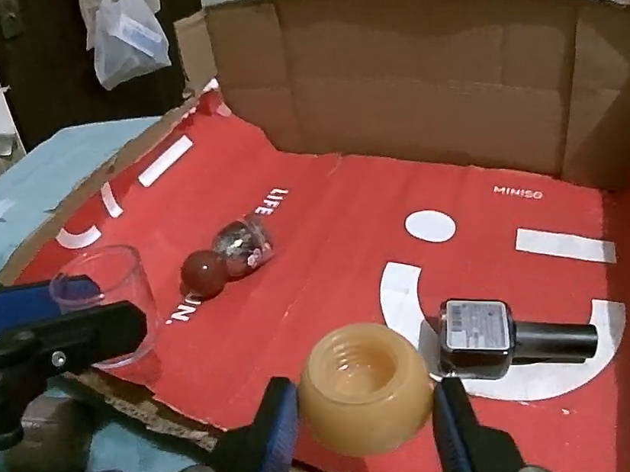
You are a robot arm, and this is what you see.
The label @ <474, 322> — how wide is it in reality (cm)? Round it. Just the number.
3
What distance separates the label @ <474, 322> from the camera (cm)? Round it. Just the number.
21
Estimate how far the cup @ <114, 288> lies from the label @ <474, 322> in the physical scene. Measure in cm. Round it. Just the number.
15
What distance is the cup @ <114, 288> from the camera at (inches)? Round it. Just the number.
6
